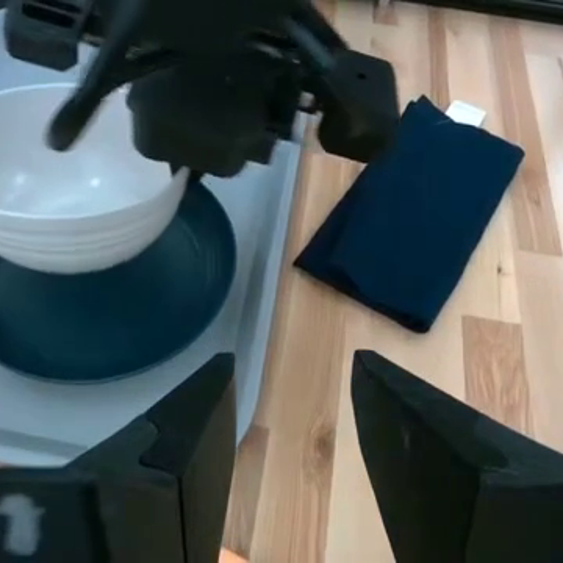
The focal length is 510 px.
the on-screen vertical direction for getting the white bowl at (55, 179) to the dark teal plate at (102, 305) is down
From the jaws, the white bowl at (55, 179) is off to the left as seen in the photo.
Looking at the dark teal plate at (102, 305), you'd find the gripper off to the right in this shot.
